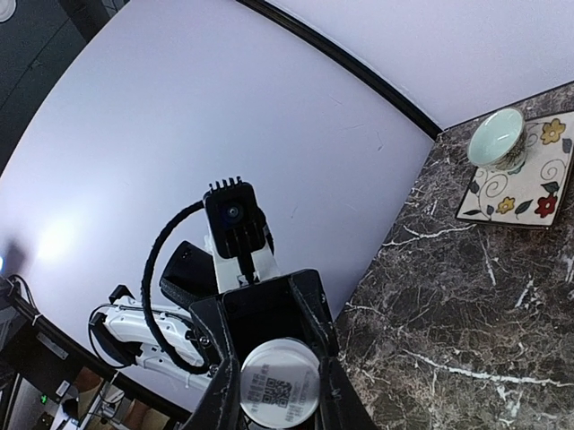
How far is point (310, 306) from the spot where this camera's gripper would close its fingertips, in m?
0.08

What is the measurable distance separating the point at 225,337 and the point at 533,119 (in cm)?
57.1

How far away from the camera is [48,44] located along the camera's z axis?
85.29 inches

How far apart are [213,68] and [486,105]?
2.174 feet

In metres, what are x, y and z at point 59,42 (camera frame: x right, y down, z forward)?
(-2.275, -1.801, 2.275)

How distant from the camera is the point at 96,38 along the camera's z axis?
640 mm

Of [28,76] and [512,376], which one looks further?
[28,76]

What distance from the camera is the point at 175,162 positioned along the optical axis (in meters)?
0.68

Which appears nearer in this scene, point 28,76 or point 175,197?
point 175,197

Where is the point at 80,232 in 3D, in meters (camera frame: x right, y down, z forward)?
(-0.474, 0.040, 0.630)

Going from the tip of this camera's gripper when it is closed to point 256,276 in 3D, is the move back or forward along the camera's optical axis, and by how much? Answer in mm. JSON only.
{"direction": "forward", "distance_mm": 143}

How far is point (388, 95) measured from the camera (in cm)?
75.4

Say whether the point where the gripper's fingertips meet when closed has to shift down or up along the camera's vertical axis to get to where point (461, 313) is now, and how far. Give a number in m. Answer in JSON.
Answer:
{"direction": "down", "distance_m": 0.084}

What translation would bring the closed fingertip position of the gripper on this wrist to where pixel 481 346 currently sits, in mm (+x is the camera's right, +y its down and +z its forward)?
(248, 108, 204)

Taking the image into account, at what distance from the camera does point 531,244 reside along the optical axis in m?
0.31

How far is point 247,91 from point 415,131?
0.47 m

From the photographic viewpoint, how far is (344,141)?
74.9 centimetres

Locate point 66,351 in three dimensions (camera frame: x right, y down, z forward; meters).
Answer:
(-0.537, 0.344, 0.599)

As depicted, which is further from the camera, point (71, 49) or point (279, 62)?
point (71, 49)

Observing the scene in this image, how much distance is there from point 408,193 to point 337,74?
37.1cm

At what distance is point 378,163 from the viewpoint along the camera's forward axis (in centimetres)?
76.3

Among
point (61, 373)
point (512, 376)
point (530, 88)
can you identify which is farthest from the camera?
point (61, 373)

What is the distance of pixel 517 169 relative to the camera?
0.38m

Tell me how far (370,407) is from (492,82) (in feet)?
2.17

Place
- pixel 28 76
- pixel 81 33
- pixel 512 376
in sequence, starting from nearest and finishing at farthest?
pixel 512 376 → pixel 28 76 → pixel 81 33

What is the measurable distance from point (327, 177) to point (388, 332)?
396 mm

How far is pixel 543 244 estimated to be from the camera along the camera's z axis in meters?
0.29
